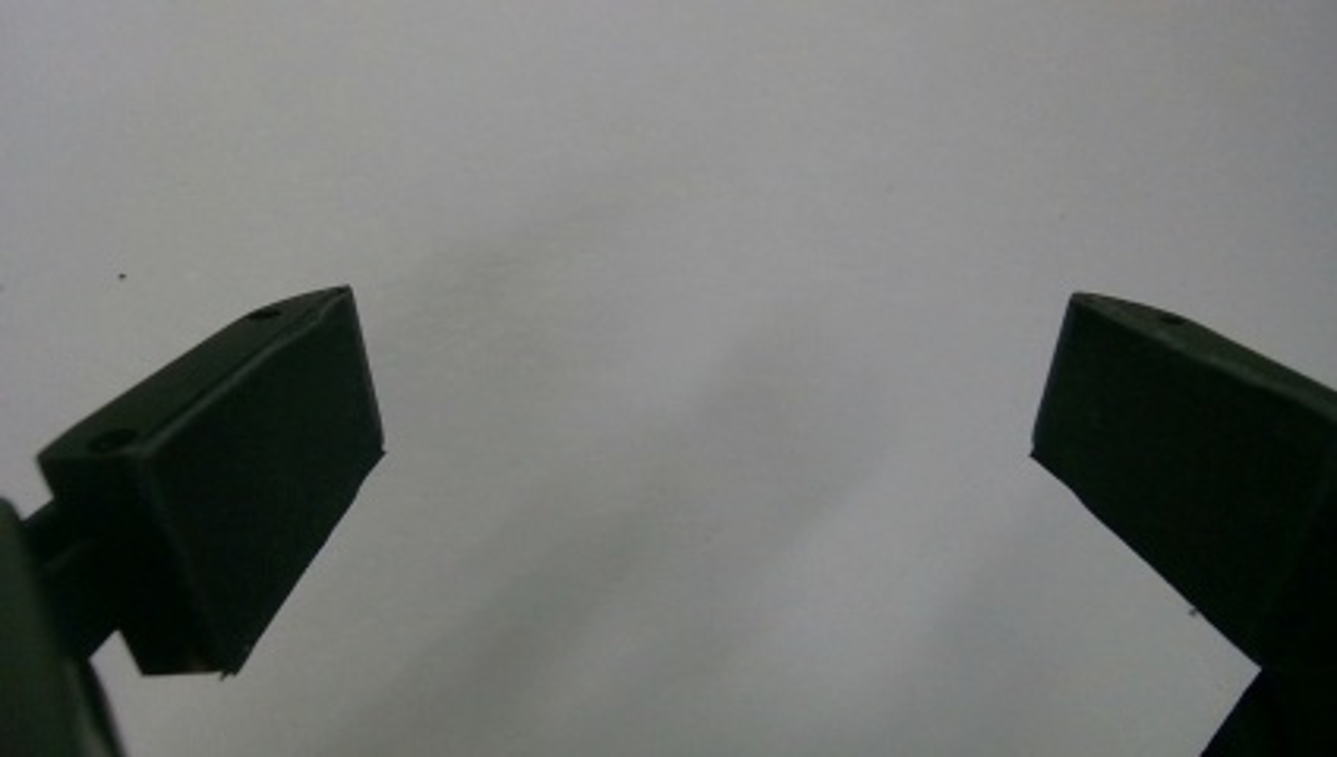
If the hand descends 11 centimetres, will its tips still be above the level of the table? no
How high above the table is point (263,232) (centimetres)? Its height is 0.0 centimetres.
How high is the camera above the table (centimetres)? The camera is at 15.9 centimetres.
